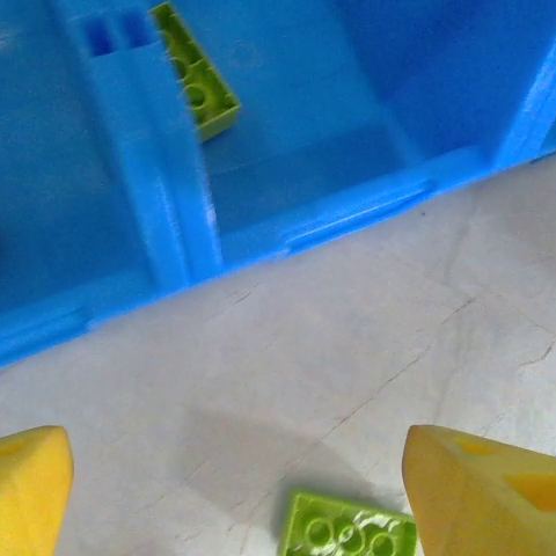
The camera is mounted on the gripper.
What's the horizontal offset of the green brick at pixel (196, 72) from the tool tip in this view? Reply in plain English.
Best guess: 2 centimetres left.
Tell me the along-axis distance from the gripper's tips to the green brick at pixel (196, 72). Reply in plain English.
17 centimetres along the approach axis.
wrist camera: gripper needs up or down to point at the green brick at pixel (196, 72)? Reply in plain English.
Nudge it up.
